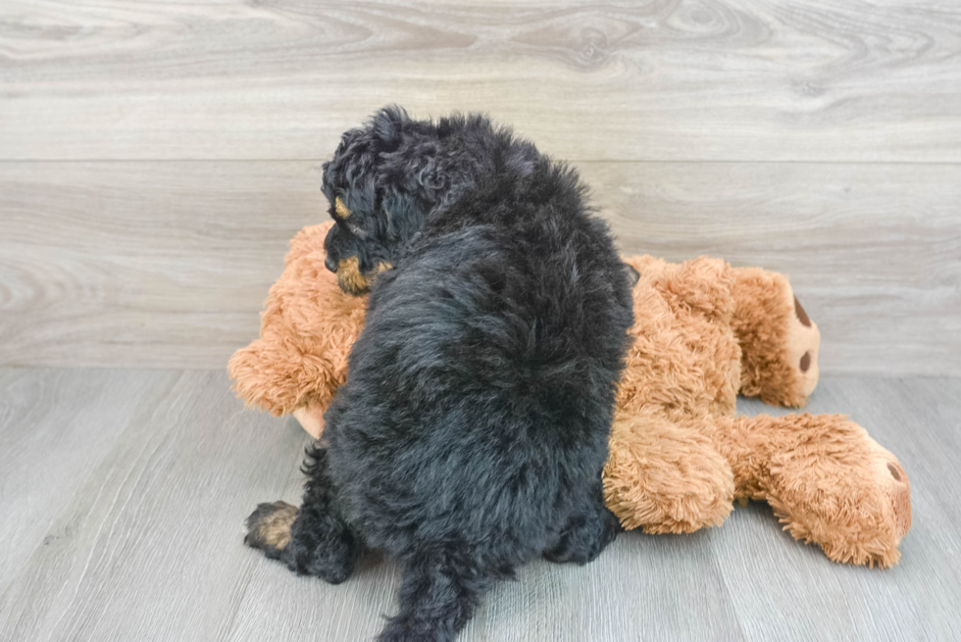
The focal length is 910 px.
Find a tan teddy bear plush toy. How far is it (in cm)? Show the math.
Location: (655, 400)
Endpoints: (263, 317), (905, 473)
Apparent span = sqrt((905 - 263)^2 + (473 - 317)^2) = 661 px
Physical span ≈ 43.0 cm
Depth = focal length * physical span / apparent span = 910 * 43.0 / 661 = 59.2 cm
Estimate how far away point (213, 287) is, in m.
0.763
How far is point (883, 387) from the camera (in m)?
0.760
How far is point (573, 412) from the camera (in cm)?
47.4
